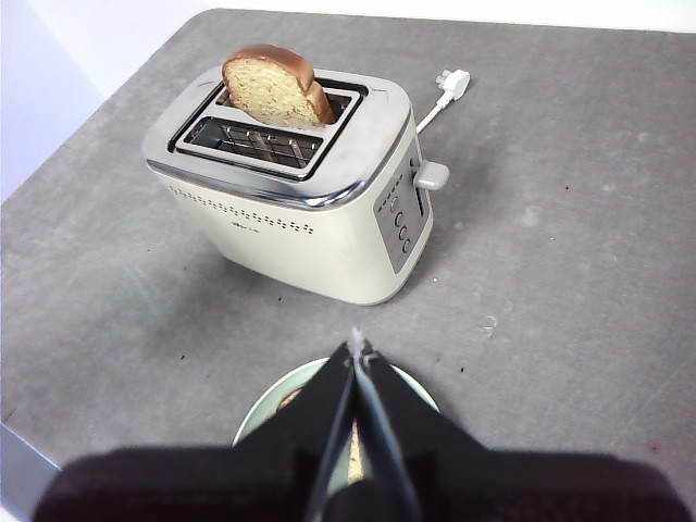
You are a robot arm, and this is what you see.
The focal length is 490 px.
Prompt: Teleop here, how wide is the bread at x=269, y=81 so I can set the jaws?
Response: ~6.8 cm.

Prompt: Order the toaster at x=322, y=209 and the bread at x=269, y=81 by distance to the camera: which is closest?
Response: The toaster.

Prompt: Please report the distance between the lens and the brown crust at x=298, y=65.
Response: ~43.0 cm.

